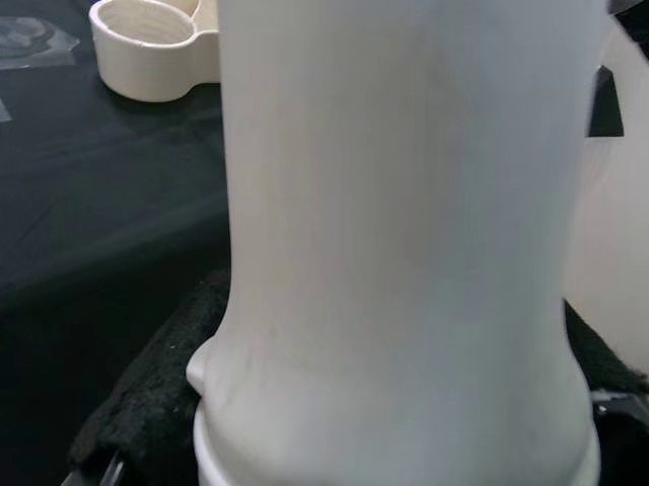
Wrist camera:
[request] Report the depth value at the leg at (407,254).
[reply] Approx. 53mm
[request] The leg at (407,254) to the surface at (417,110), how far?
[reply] Approx. 18mm
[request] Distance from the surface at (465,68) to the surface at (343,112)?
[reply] Approx. 15mm
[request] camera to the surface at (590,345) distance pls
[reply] Approx. 67mm
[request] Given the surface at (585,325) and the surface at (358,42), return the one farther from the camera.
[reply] The surface at (585,325)
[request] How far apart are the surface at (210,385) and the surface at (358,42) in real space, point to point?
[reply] Approx. 48mm
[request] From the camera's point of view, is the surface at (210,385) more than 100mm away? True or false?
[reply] False
